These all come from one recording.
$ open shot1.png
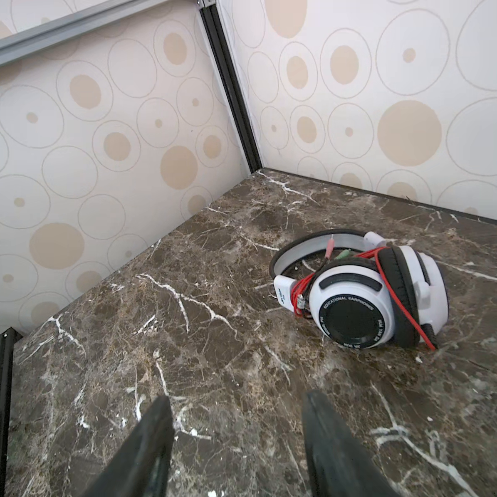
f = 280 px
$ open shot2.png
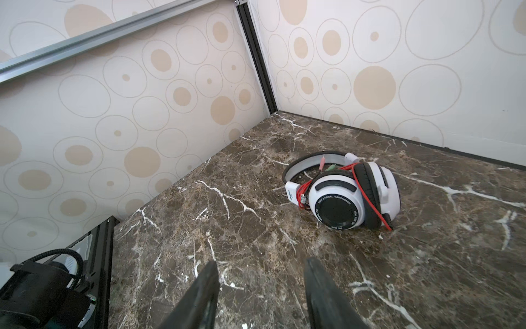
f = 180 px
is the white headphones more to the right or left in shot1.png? right
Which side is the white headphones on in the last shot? right
